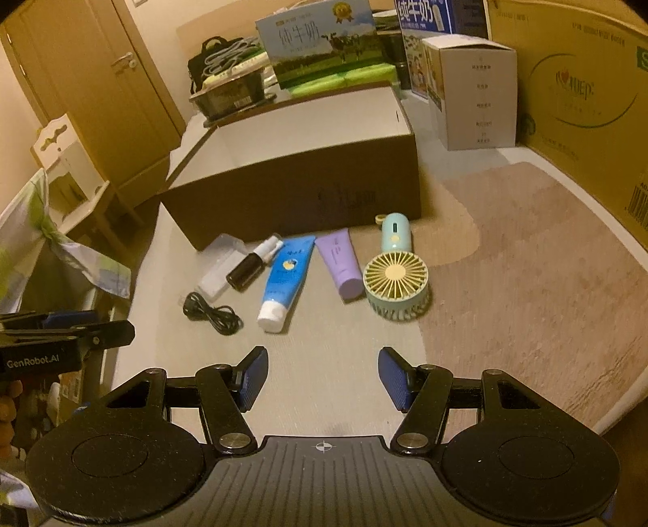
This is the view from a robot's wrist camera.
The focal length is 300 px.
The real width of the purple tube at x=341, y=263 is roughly three centimetres.
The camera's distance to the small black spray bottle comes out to thirty-seven centimetres.
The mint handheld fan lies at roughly twenty-eight centimetres from the camera.
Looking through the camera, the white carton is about thirty-six centimetres away.
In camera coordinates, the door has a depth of one hundred eighteen centimetres.
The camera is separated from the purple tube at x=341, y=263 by thirty-two centimetres.
